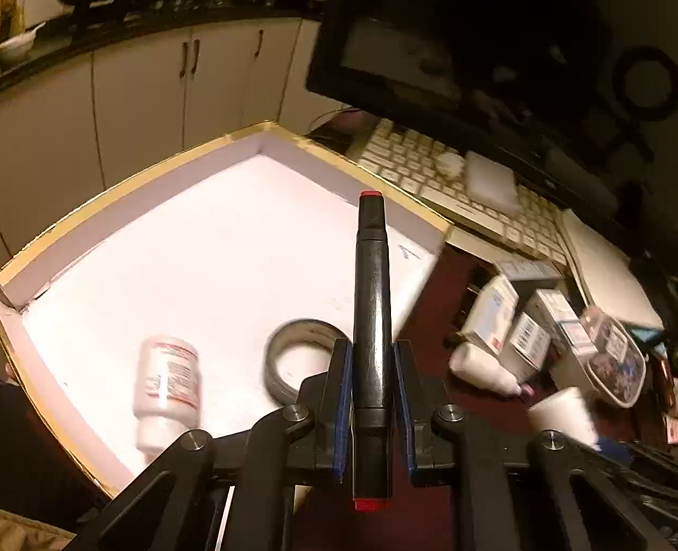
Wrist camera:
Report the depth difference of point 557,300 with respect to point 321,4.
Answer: My estimate is -37 in.
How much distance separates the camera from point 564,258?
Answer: Around 13 in.
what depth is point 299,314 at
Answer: Roughly 9 in.
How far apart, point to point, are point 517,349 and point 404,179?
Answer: Somewhere around 8 in.
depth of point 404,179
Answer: 13 in.
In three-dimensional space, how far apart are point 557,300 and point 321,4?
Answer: I'd say 64 in.
